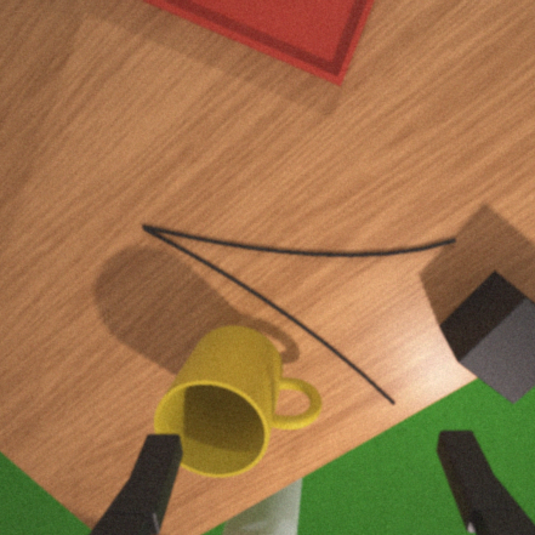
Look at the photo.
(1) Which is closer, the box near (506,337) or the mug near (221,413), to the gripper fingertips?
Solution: The box is nearest.
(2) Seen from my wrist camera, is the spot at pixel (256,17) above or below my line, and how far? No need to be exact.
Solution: Estimate: 145 mm up.
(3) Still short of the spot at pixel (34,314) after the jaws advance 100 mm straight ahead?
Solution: Yes.
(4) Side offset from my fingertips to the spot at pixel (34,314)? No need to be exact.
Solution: 244 mm to the left to line up with the spot at pixel (34,314).
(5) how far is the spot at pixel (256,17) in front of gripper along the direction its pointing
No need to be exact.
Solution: That'd be 242 mm.
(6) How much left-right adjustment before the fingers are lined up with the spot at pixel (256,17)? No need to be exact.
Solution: About 31 mm to the left.
